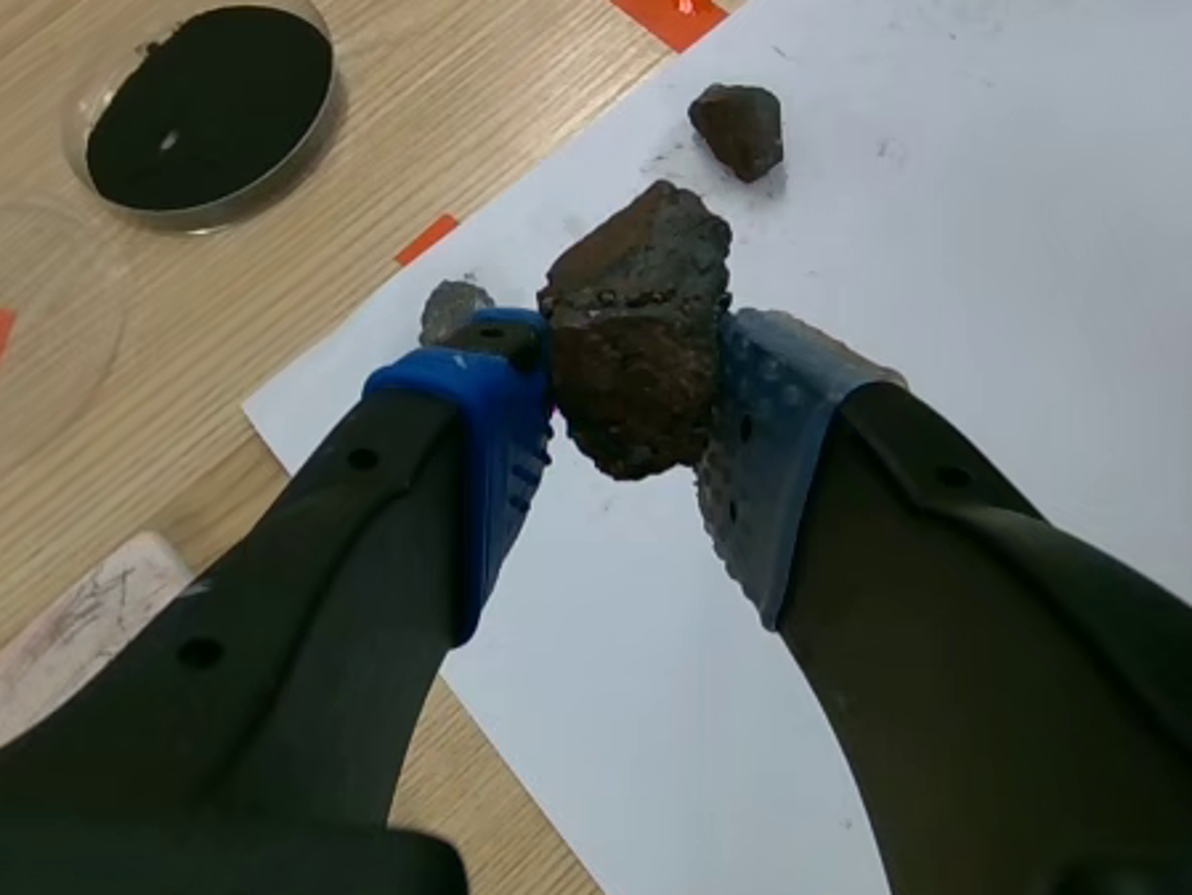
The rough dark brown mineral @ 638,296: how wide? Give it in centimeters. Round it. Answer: 2
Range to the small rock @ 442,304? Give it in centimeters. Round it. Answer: 26
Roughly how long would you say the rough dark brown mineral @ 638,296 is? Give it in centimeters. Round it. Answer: 4
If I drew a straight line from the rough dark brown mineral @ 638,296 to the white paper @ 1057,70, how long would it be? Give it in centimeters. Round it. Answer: 20
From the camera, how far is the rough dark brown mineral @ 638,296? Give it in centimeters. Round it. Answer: 14
